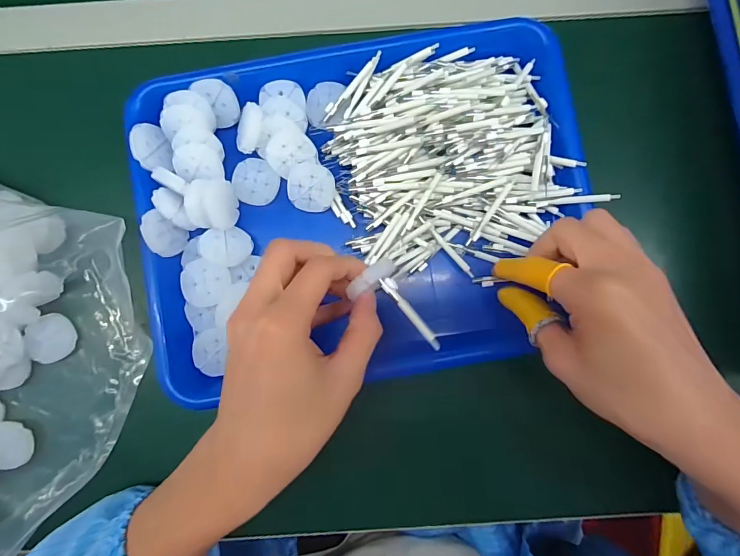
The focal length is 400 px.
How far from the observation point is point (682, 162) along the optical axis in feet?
1.150

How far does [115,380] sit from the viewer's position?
0.310 m

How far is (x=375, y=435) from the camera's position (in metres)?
0.493

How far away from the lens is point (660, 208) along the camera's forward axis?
1.221ft

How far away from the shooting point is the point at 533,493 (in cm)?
44.4

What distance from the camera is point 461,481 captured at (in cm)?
47.5

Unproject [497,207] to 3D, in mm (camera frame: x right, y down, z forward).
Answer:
(94, -52, 294)

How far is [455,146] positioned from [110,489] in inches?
14.15

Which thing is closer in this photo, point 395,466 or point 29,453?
point 29,453

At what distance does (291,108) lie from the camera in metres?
0.301

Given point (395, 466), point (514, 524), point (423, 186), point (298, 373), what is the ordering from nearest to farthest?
point (298, 373) → point (423, 186) → point (514, 524) → point (395, 466)

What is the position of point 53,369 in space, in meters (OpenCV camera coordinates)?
(-0.248, 0.072, 0.313)

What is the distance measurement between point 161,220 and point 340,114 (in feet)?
0.501

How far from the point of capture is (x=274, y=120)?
296mm

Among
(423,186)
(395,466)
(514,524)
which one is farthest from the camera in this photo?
(395,466)

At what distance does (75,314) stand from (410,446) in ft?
1.237

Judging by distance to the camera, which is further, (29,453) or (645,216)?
(645,216)

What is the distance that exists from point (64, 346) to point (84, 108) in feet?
1.145

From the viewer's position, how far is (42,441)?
0.312m

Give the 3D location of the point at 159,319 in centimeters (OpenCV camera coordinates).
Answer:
(-15.2, 3.0, 28.7)

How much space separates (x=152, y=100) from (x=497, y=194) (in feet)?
0.858

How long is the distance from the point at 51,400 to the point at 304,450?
0.232 metres

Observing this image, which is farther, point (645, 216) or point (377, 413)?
point (377, 413)
